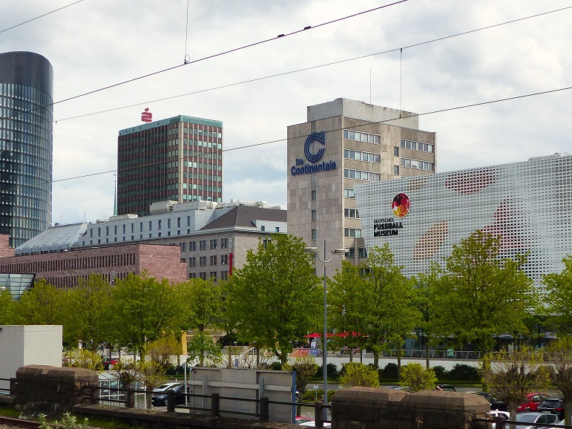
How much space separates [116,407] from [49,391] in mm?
2815

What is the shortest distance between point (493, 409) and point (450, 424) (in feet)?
108

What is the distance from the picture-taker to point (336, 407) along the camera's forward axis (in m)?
20.6

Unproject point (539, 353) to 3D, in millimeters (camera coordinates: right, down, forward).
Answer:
(13638, 7480, 45011)

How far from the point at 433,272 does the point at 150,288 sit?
2619 cm

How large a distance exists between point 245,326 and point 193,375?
34.9 metres

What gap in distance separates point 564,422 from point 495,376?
3.98 meters

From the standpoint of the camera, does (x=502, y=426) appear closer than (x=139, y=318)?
Yes

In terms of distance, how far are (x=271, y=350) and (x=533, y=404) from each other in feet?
82.0

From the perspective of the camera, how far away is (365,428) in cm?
1982

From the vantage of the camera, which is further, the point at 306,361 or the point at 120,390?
the point at 306,361

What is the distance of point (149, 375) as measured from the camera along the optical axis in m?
53.4

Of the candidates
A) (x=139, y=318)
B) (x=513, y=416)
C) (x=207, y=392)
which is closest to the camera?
(x=207, y=392)

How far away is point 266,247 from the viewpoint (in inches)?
2527

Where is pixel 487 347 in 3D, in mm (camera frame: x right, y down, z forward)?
(15177, 10023, 63198)

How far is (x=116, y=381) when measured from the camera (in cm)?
5780

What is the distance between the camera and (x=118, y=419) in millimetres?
27477

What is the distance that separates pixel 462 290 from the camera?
207 feet

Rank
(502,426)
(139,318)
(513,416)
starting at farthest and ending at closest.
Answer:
(139,318) > (513,416) > (502,426)

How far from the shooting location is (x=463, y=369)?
72.5 meters

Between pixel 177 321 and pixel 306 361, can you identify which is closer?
pixel 306 361

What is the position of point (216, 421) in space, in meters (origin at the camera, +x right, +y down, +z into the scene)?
(-1.98, 5.87, 24.19)

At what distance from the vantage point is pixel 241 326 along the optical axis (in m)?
63.4
